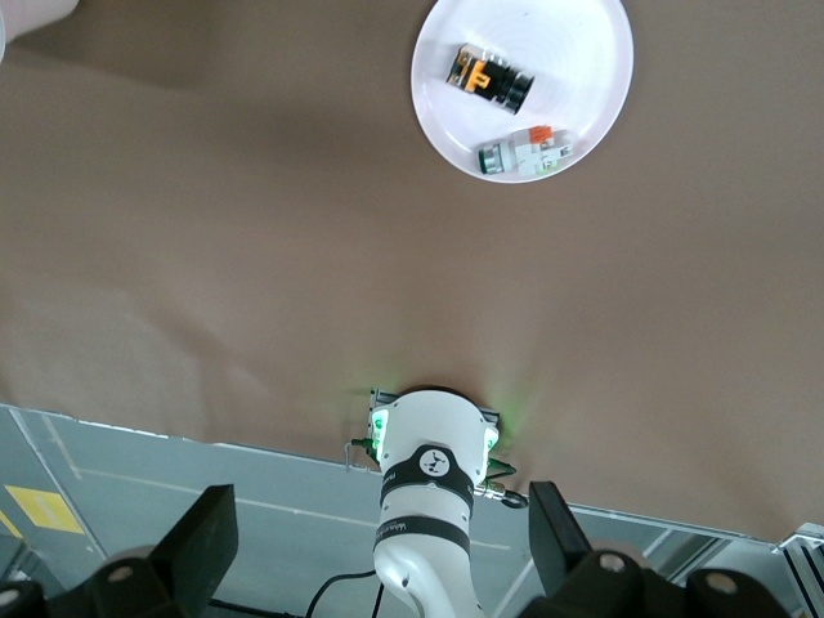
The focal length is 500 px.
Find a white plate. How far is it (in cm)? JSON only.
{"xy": [573, 44], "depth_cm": 41.1}
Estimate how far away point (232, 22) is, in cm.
43.4
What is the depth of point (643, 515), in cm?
83.9
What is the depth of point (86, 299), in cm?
67.3
